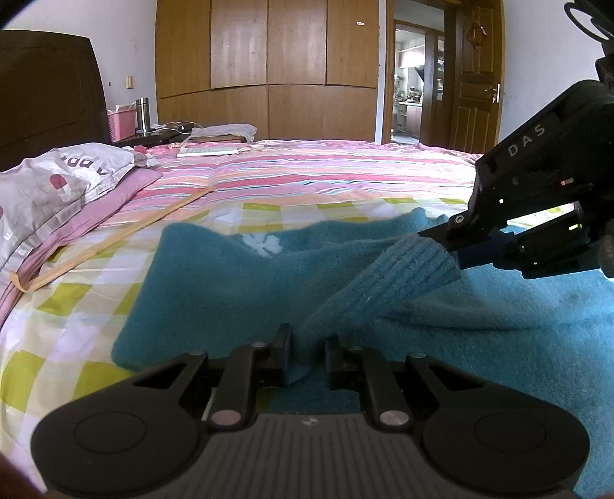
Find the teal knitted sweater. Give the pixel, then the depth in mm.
215,276, 194 millimeters

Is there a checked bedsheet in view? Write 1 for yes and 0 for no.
1

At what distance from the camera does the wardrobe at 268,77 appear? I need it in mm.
1695 millimeters

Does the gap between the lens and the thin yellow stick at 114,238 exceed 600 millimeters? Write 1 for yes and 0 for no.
0

